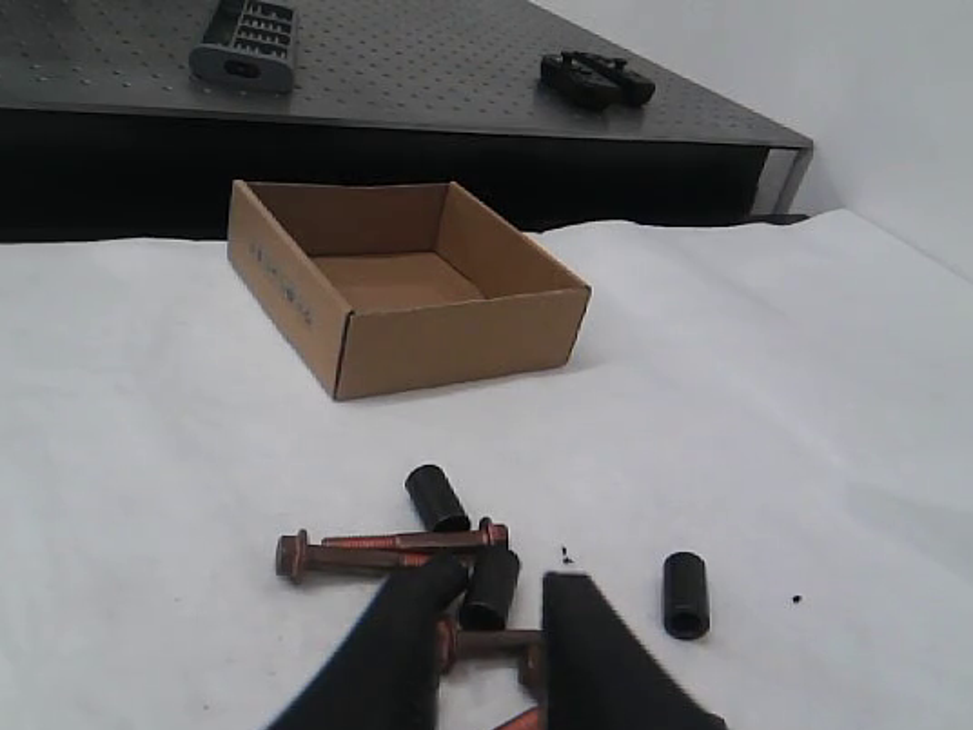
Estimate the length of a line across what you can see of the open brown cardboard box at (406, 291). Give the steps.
Actual size ≈ 18.5 cm
Edges: (250, 289), (591, 295)
Apparent size = √((591 - 250)² + (295 - 289)²) = 341 px
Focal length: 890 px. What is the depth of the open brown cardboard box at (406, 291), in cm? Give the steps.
Distance from the camera = focal length × actual size / apparent size = 890 × 18.5 / 341 = 48.3 cm
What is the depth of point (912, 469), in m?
0.504
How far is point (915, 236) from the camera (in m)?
0.827
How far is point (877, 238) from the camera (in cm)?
84.9
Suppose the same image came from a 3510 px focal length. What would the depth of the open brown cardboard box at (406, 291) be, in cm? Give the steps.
Distance from the camera = focal length × actual size / apparent size = 3510 × 18.5 / 341 = 190.4 cm
